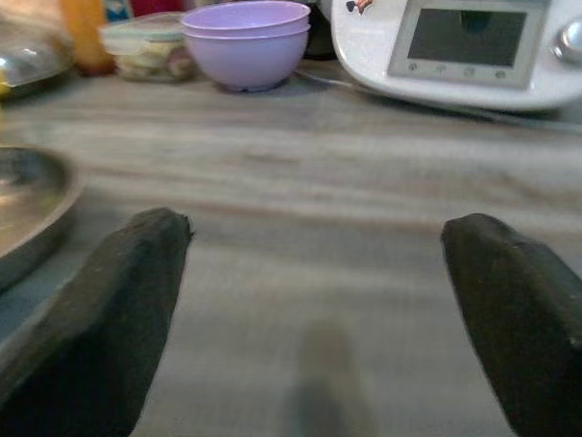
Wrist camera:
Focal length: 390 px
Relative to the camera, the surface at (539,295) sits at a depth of seven centimetres.
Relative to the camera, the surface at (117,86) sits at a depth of forty-six centimetres.
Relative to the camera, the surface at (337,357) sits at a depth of fifteen centimetres.
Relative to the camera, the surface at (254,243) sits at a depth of twenty-one centimetres.
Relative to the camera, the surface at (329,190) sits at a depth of twenty-five centimetres.
